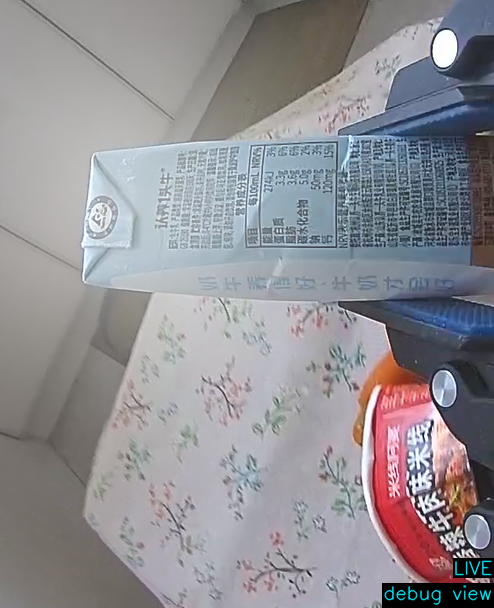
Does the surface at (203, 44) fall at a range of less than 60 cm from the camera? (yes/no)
No
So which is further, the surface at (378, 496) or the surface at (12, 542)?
The surface at (12, 542)
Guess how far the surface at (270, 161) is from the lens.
About 10.0 cm
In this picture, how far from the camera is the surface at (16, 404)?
About 93.3 cm
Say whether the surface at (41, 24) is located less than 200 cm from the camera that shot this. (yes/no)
Yes
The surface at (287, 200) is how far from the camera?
About 9.9 cm
